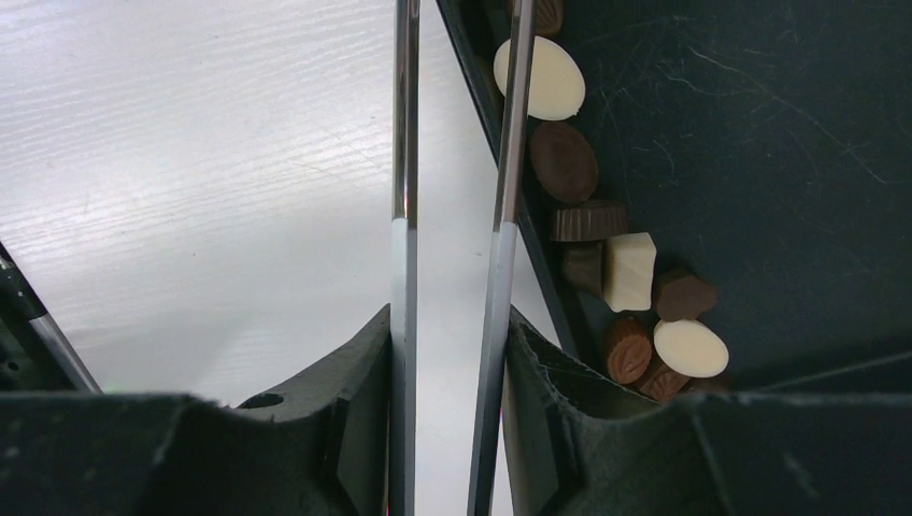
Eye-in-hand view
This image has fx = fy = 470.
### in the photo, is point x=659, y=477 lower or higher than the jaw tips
lower

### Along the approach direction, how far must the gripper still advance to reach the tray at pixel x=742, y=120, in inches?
3.5

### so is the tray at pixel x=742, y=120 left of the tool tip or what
no

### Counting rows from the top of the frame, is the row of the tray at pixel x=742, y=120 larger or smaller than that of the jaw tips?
smaller

